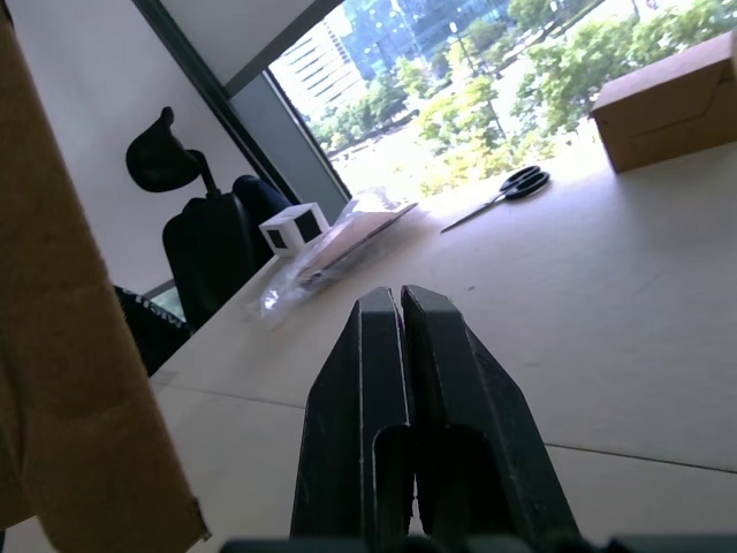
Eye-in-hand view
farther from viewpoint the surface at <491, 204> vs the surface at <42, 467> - The surface at <491, 204>
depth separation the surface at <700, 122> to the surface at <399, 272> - 13.2cm
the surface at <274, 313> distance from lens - 58.0cm
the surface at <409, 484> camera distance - 6.3cm
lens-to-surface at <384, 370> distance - 6.8cm
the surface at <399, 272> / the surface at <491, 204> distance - 12.8cm
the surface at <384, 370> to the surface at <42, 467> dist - 7.1cm
